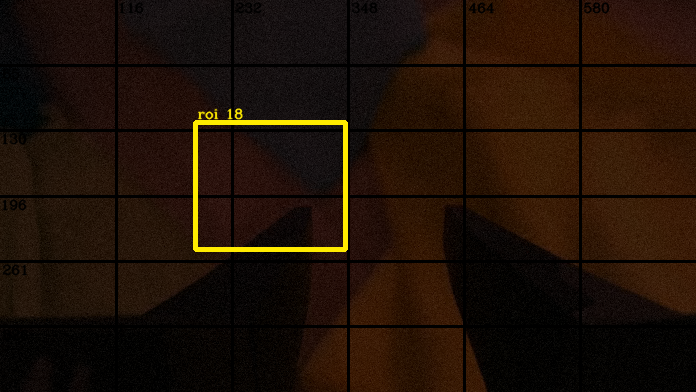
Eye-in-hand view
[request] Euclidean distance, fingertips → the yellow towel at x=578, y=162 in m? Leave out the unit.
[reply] 0.125
